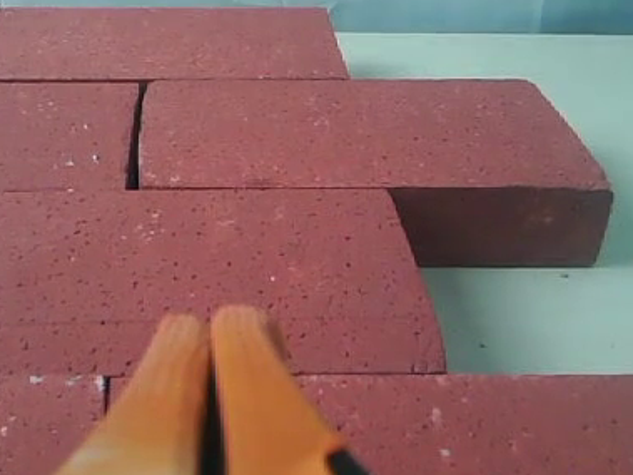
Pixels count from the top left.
how far left-right is the brick at (493, 181) relative to the hand -> right 140mm
depth from camera for the brick at (493, 181) -> 410mm
